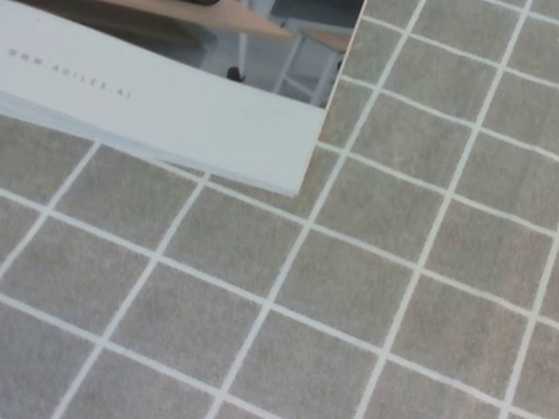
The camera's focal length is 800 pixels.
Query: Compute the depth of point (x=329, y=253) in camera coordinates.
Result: 320 mm.
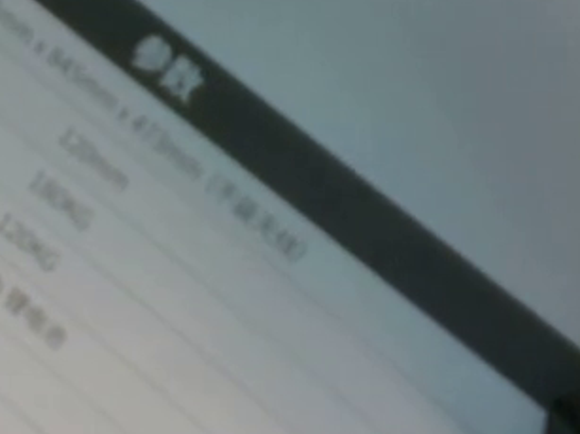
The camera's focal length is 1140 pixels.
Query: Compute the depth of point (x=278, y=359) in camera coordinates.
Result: 132 mm.
